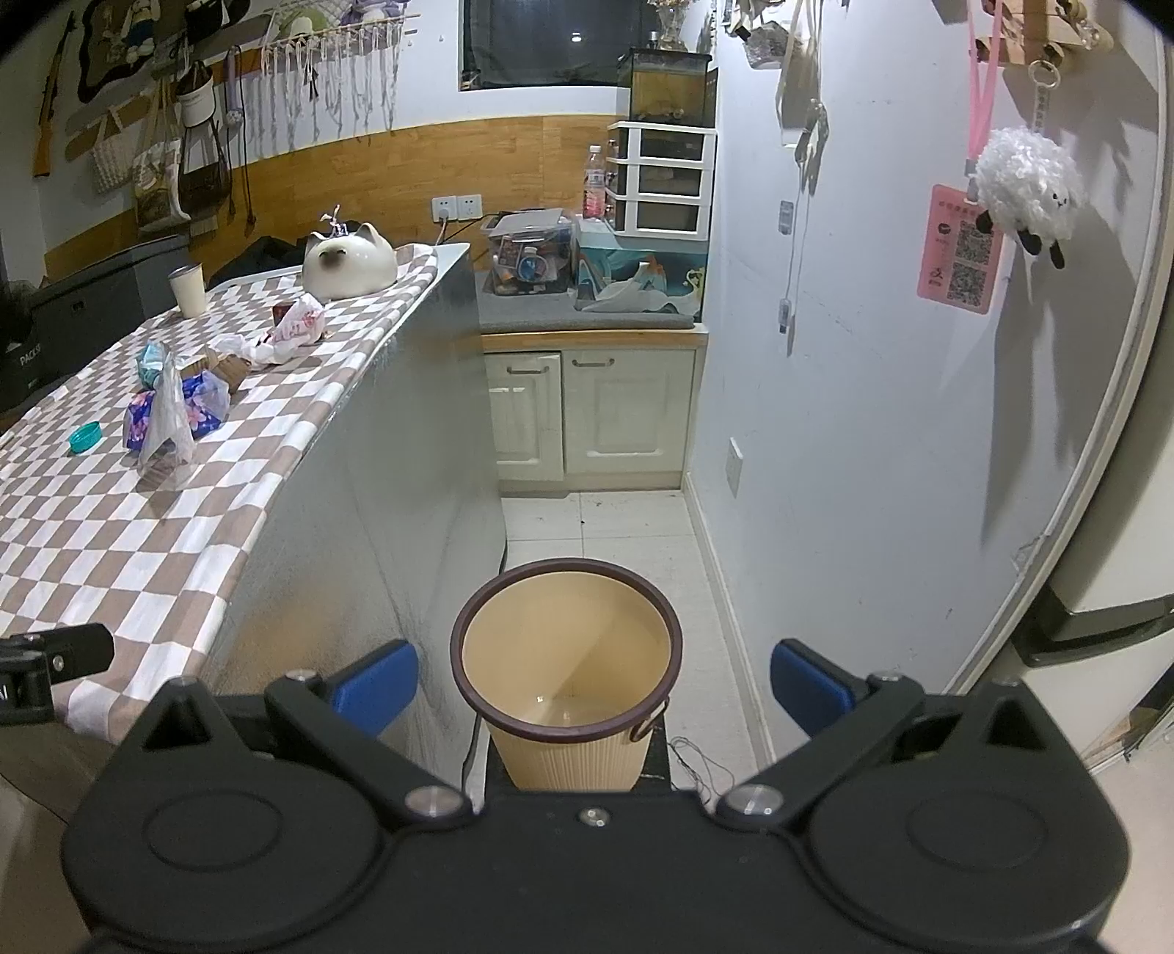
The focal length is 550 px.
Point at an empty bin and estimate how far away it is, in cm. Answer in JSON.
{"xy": [565, 660], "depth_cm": 75.6}
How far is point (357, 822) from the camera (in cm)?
4.8
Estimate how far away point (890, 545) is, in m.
0.565
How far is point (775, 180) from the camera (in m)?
0.784
